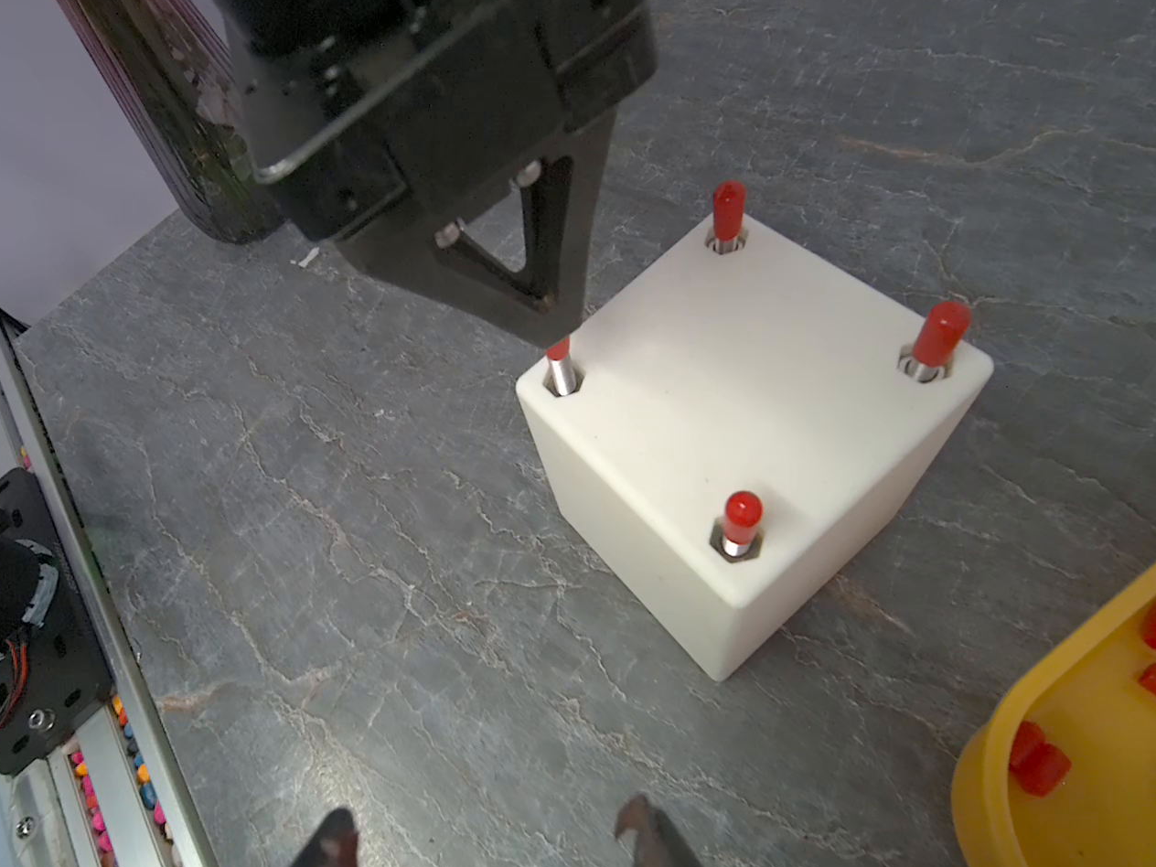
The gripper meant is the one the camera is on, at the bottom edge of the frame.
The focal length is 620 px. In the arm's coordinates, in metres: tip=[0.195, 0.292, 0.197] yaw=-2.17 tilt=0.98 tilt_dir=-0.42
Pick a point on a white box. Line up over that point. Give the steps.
White box: pixel (743, 382)
Going straight down, the gripper lands at: (607, 855)
Error right in the picture: about 0.064 m
Error up in the picture: about 0.127 m
Picture right, in the arm's axes = (cos(yaw), sin(yaw)) = (cos(-2.17), sin(-2.17)) = (-0.564, -0.826)
Picture up, in the arm's axes = (-sin(yaw), cos(yaw)) = (0.826, -0.564)
Move = error right * picture right + error up * picture up = 0.064 * (-0.564, -0.826) + 0.127 * (0.826, -0.564) = (0.069, -0.124) m
Target = tip + move = (0.195, 0.292) + (0.069, -0.124) = (0.264, 0.168) m
Distance to move = sqrt(0.069^2 + (-0.124)^2) = 0.142 m
Lined up to begin with (within 0.02 m)? 0.142 >= 0.02, so no
